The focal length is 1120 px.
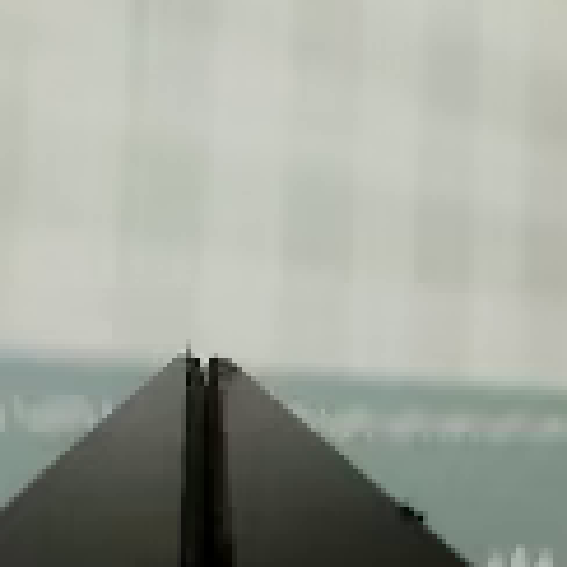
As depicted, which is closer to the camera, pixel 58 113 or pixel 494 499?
pixel 58 113

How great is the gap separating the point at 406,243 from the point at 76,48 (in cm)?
17.5

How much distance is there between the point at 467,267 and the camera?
0.506 metres

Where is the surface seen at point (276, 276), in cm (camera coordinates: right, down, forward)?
(-0.3, -0.3, 43.3)

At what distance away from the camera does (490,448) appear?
0.515 m

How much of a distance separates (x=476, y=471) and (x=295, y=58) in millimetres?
204

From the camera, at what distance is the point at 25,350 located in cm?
36.3

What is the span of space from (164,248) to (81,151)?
0.157ft

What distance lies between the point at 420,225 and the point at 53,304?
0.182 meters

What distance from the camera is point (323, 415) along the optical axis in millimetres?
449

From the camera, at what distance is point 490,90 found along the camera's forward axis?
0.517m

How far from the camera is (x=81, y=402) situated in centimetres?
37.7

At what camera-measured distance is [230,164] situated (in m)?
0.418

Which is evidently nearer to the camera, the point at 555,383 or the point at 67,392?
the point at 67,392

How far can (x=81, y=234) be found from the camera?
0.376m

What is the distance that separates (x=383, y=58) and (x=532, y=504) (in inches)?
8.68

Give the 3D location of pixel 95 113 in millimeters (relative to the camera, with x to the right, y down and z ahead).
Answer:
(-65, -58, 379)

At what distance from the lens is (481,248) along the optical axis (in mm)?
513

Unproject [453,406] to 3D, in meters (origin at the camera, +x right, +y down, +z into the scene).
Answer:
(0.074, 0.054, 0.499)

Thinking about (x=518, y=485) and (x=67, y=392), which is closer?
(x=67, y=392)

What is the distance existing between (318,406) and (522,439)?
130 millimetres
